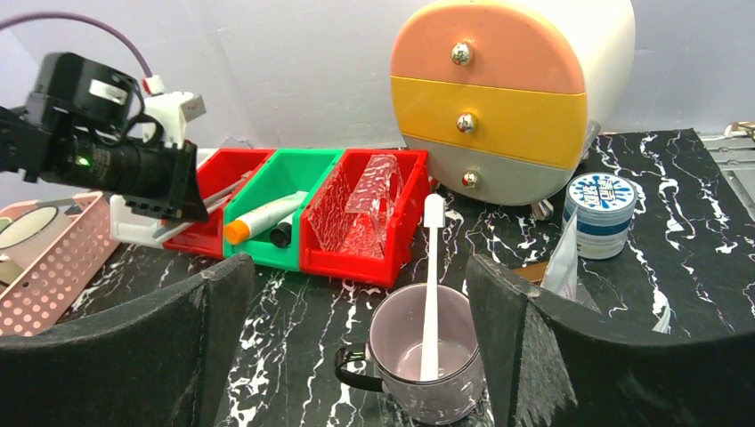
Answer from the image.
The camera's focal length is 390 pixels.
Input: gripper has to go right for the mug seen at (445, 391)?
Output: Yes.
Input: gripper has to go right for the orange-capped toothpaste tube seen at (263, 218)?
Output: No.
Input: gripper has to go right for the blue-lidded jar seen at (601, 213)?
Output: Yes.
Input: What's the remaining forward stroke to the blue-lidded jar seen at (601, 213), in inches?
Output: 6.1 in.
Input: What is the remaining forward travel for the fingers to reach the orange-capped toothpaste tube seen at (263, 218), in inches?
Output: Roughly 9.7 in ahead of the tips.
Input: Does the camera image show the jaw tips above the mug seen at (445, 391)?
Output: Yes.
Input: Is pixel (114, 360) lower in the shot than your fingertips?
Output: Yes.
